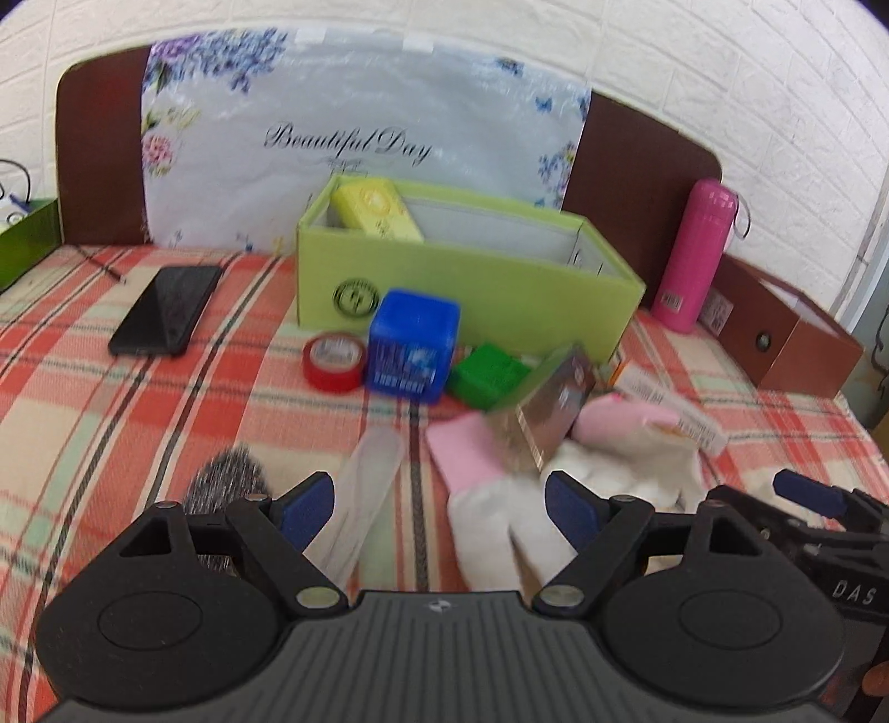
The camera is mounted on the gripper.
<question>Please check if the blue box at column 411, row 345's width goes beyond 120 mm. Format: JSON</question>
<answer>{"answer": false}</answer>
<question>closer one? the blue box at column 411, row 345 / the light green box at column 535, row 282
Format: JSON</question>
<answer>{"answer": "blue box"}</answer>
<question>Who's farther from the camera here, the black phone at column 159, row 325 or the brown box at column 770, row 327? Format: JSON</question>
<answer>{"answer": "brown box"}</answer>
